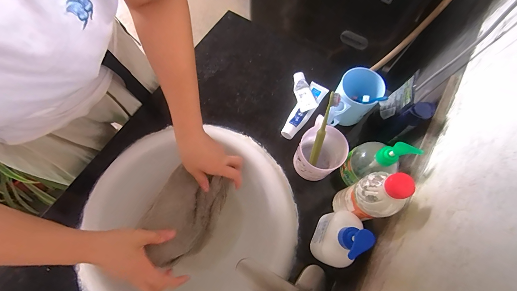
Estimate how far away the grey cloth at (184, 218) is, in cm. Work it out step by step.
Edge pixels: (220, 176), (158, 267)
Physical size ≈ 20.5 cm
Size in pixels = √((220 − 158)² + (267 − 176)²) = 110 px
Focal length ≈ 250 px
Distance = focal length × physical size / size in pixels = 250 × 20.5 / 110 = 46.6 cm
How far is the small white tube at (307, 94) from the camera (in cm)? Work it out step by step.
Edge pixels: (293, 74), (310, 110)
Physical size ≈ 9.0 cm
Size in pixels = √((310 − 293)² + (110 − 74)²) = 40 px
Distance = focal length × physical size / size in pixels = 250 × 9.0 / 40 = 56.2 cm
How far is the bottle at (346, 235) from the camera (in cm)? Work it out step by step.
Edge pixels: (316, 259), (359, 219)
Physical size ≈ 9.3 cm
Size in pixels = √((359 − 316)² + (259 − 219)²) = 59 px
Distance = focal length × physical size / size in pixels = 250 × 9.3 / 59 = 39.4 cm
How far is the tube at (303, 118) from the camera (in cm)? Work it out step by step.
Edge pixels: (320, 85), (284, 138)
Physical size ≈ 14.2 cm
Size in pixels = √((320 − 284)² + (138 − 85)²) = 64 px
Distance = focal length × physical size / size in pixels = 250 × 14.2 / 64 = 55.5 cm
